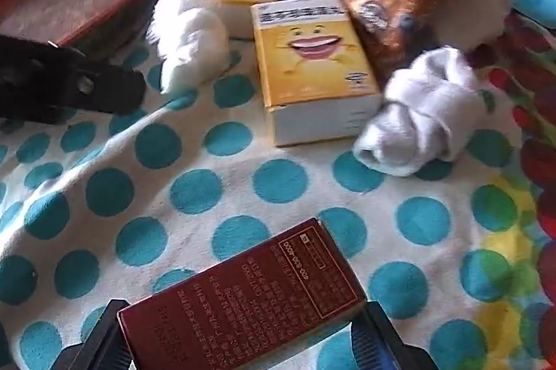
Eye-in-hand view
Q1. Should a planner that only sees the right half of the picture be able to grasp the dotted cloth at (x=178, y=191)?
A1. No

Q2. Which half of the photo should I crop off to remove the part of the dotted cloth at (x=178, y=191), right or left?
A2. Left

